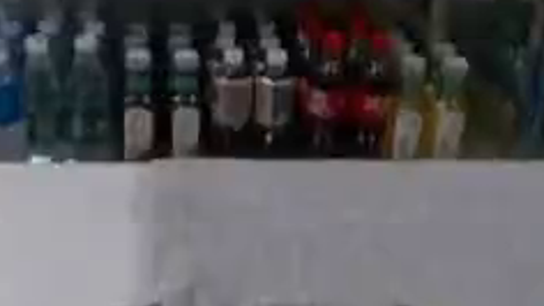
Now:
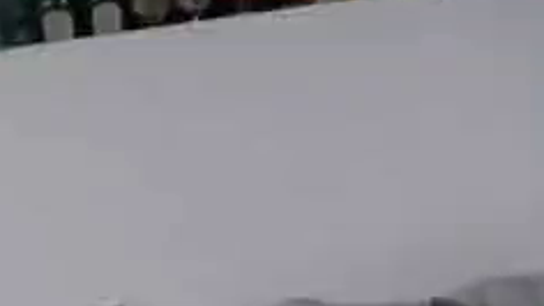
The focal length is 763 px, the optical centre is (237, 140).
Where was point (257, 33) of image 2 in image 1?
[311, 175]
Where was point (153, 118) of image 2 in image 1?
[190, 248]
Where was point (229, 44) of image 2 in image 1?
[282, 183]
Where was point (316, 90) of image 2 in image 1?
[359, 246]
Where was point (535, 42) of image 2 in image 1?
out of view
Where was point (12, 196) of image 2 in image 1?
out of view
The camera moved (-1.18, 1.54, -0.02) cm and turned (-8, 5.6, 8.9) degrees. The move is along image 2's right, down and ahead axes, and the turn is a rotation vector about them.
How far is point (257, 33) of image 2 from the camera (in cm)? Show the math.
Match in image 1: (311, 175)
Lens distortion: small
Without the rotation = (311, 175) rotated by (8, -5.6, -8.9) degrees = (233, 63)
Shift in y = 63 − 33 = 30 px
Pixels from centre = 63 − 140 = -77 px
Depth = (focal length × move down − pixels from centre × move ahead) / shift = (763 × 1.54 − (-77) × (-0.02)) / 30 = (1175.02 − 1.54) / 30 = 1173.48 / 30 = 39.1 cm
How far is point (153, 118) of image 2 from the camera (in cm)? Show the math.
Match in image 1: (190, 248)
Lens distortion: small
Without the rotation = (190, 248) rotated by (8, -5.6, -8.9) degrees = (125, 153)
Shift in y = 153 − 118 = 35 px
Pixels from centre = 153 − 140 = 13 px
Depth = (focal length × move down − pixels from centre × move ahead) / shift = (763 × 1.54 − 13 × (-0.02)) / 35 = (1175.02 − (-0.26)) / 35 = 1175.28 / 35 = 33.6 cm
